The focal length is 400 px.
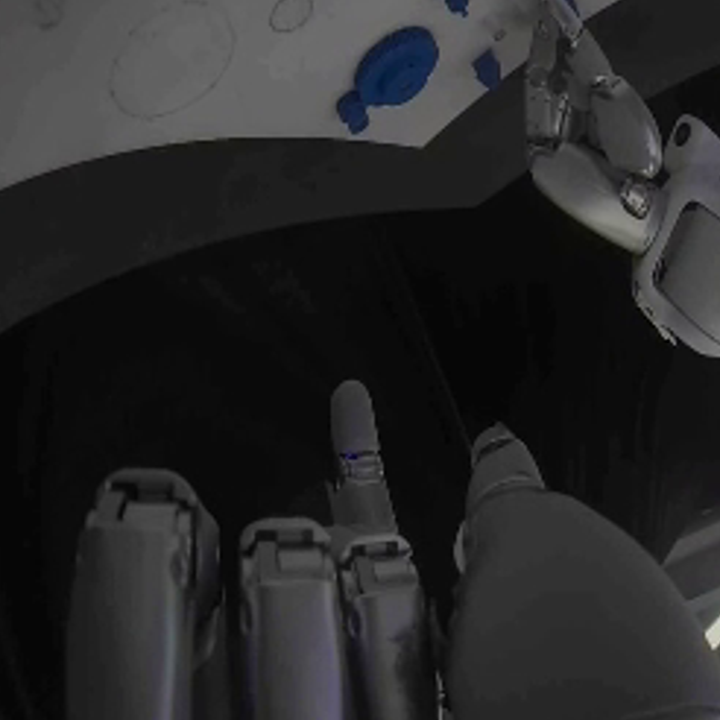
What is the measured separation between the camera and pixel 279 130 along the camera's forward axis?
0.277 m

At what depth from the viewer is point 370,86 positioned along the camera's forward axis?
0.859 feet

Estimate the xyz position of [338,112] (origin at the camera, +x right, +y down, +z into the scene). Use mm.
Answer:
(-22, -154, 294)

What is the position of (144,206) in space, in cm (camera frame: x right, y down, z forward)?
(-15.4, -9.3, 26.4)

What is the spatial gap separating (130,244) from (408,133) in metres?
0.260

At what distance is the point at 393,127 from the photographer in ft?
1.172

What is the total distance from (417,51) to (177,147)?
0.521 feet

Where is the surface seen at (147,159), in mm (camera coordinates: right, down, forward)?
(-134, -105, 228)

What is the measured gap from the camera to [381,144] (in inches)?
15.22

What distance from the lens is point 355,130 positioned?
0.287 m

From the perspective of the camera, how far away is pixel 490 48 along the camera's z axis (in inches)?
11.59

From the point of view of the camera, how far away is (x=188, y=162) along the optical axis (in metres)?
0.256

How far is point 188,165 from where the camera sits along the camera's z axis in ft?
0.850

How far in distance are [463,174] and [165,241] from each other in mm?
438

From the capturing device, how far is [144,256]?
317 mm
